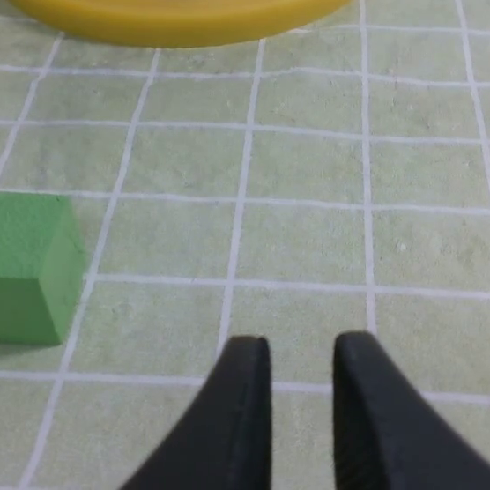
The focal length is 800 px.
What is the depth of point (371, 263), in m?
0.28
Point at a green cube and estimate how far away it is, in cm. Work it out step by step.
Position in the image: (6, 266)
Opposite edges: (2, 342), (10, 192)
Size in pixels = sqrt((10 - 2)^2 + (342 - 192)^2) = 150 px
True size: about 4.8 cm
Depth = focal length * true size / size in pixels = 800 * 4.8 / 150 = 25.6 cm
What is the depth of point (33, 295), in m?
0.24
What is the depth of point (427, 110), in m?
0.34
